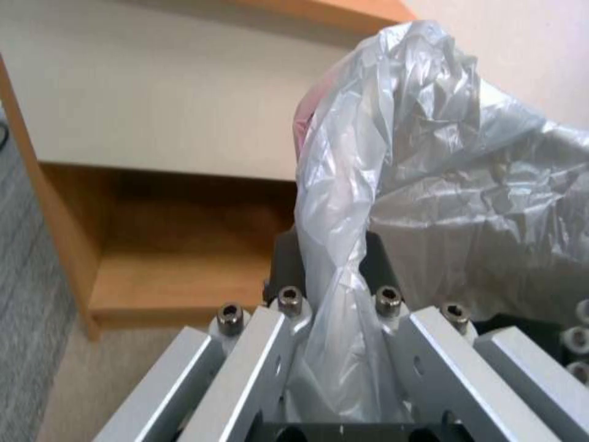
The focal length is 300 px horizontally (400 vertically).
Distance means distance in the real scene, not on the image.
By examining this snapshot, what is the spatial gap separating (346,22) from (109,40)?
0.207 metres

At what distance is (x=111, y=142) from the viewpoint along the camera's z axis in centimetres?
31.0

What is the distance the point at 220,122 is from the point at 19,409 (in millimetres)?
421

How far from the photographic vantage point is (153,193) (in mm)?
601

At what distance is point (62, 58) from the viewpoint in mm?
258

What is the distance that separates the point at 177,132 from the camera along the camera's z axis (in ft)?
1.040

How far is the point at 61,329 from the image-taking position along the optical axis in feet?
1.589

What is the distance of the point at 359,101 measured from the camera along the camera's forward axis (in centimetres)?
11.4

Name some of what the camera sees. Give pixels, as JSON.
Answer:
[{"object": "bag", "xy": [343, 202]}]

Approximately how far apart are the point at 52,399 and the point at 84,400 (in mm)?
42

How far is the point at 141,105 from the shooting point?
11.58 inches

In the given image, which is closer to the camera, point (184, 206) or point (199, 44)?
point (199, 44)

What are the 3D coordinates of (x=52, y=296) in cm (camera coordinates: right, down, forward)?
(-41.4, 9.9, 51.1)

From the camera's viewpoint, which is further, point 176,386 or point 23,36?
point 23,36

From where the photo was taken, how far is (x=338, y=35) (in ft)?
0.923

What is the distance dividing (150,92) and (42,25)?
0.278ft

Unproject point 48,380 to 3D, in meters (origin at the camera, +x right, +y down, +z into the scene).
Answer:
(-0.364, 0.179, 0.442)

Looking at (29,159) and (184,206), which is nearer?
(29,159)
